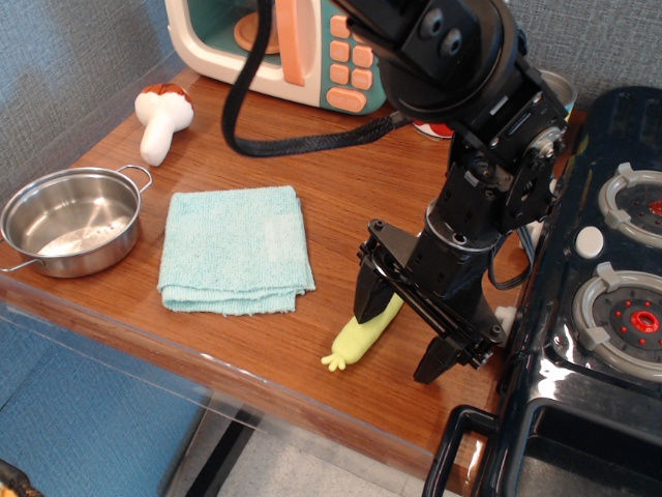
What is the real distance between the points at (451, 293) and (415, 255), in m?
0.03
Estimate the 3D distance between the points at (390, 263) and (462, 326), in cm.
5.9
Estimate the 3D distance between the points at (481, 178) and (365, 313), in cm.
13.6
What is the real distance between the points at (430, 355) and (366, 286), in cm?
5.7
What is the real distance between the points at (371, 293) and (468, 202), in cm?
10.3
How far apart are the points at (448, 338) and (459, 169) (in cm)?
9.9
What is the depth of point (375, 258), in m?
0.38
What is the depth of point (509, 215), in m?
0.29
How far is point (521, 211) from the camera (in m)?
0.30
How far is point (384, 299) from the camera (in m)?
0.41
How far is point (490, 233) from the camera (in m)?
0.32
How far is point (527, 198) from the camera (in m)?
0.29
